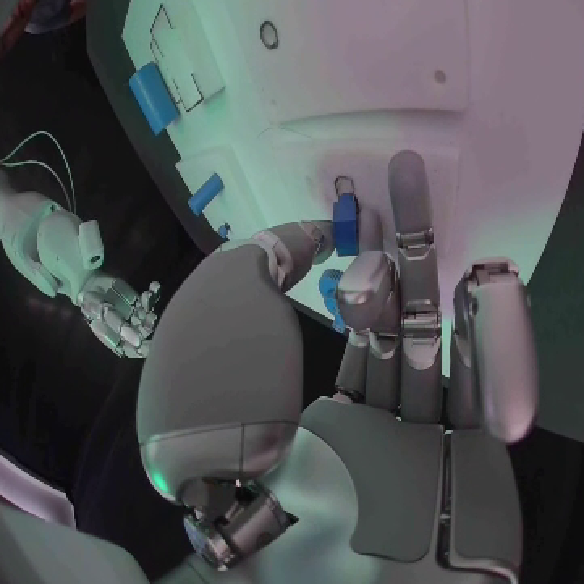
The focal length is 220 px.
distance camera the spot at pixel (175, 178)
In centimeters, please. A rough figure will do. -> The spot at pixel (175, 178) sits about 34 centimeters away.
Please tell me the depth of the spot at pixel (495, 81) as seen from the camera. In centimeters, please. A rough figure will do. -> I'd estimate 5 centimeters.
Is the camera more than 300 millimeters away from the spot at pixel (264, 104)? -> Nope.
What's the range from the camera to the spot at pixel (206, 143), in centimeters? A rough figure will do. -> Its depth is about 21 centimeters.
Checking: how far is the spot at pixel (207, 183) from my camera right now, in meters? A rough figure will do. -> Looks like 0.21 meters.
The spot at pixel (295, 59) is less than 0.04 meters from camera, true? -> Nope.
